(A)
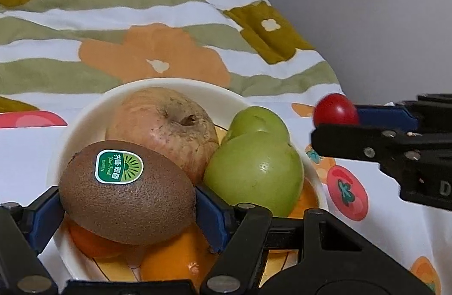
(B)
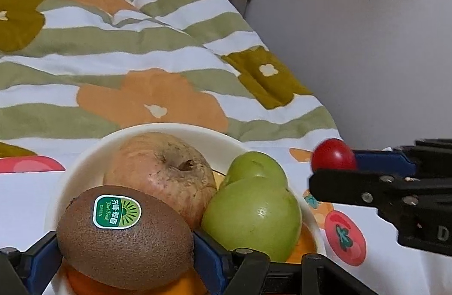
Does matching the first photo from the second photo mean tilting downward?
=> Yes
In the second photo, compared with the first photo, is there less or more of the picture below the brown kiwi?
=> Less
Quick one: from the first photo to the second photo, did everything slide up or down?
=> Down
